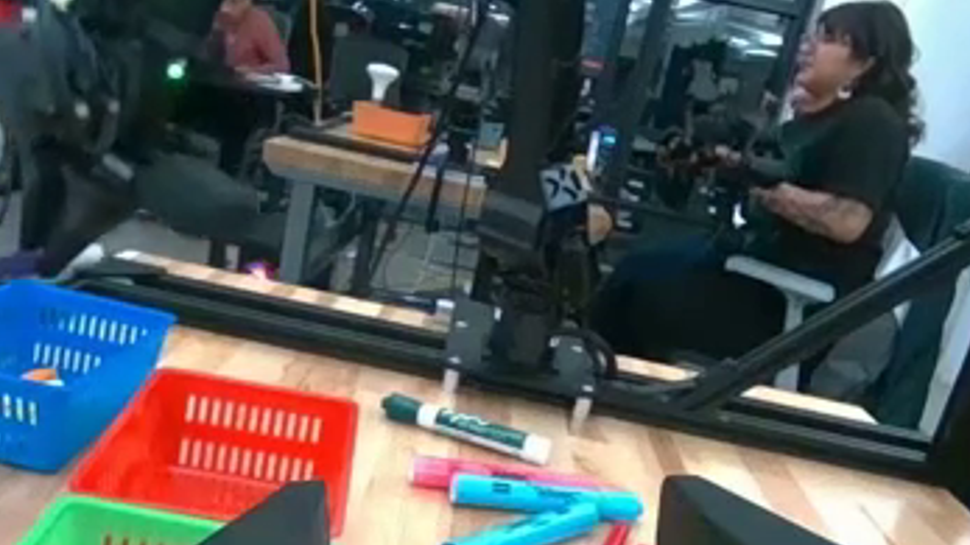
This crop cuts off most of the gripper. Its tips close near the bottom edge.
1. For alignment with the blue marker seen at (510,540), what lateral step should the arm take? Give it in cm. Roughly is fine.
4 centimeters right to line up with the blue marker seen at (510,540).
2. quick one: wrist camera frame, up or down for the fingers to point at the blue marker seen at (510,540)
That's a move down.
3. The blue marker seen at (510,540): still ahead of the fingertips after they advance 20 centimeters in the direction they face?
yes
